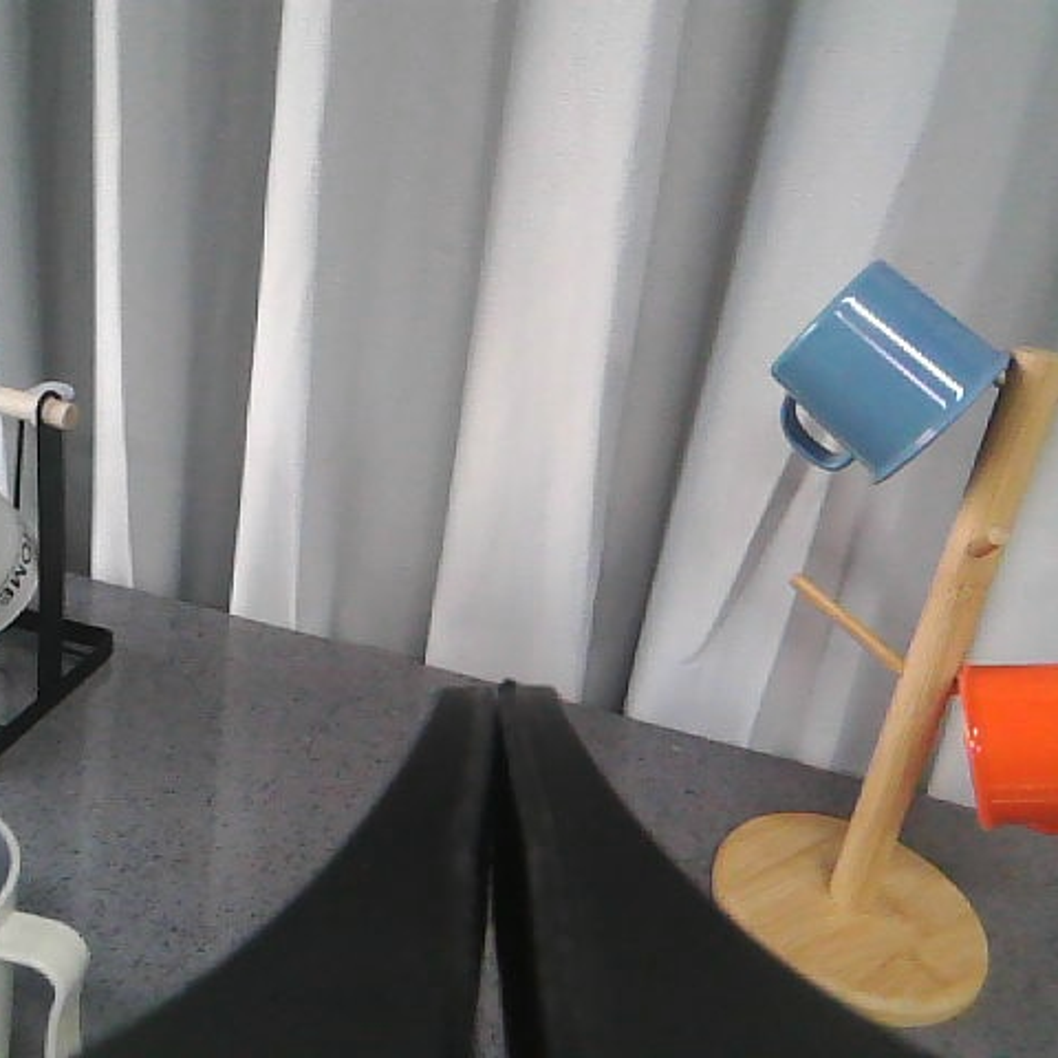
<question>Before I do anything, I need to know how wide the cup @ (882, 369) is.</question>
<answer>Edge to edge, the cup @ (882, 369) spans 2.6 inches.</answer>
